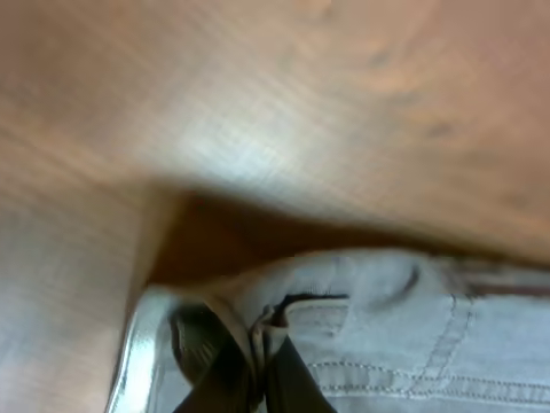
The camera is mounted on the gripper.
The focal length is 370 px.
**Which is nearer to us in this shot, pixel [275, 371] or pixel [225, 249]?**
pixel [275, 371]

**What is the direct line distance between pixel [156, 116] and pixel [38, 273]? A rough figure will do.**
0.08 m

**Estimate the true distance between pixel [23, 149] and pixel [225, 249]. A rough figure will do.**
0.10 m

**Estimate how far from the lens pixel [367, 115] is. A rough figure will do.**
0.20 m

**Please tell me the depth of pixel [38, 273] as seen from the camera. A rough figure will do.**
0.16 m

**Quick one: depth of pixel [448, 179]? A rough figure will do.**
0.22 m

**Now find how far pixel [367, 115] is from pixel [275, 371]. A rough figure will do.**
0.16 m

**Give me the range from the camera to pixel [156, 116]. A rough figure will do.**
0.16 m

